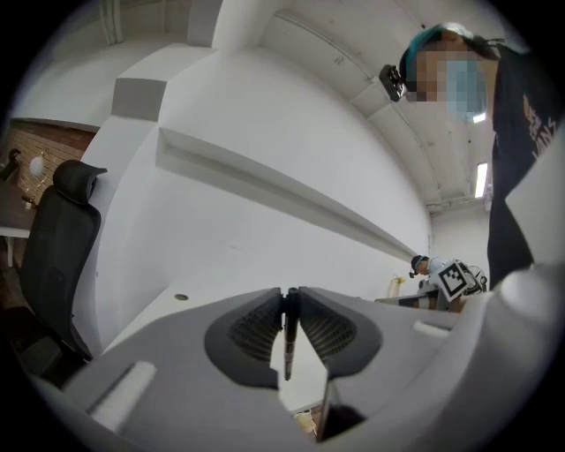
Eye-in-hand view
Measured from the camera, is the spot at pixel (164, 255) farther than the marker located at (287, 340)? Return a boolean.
True

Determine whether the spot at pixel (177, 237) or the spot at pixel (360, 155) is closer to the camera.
The spot at pixel (177, 237).

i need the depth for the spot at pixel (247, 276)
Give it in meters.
0.691 meters.

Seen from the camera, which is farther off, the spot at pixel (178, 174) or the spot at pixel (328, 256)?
The spot at pixel (328, 256).

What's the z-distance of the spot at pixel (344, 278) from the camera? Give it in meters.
0.985 meters.

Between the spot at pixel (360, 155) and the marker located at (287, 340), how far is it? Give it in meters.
1.422 meters.

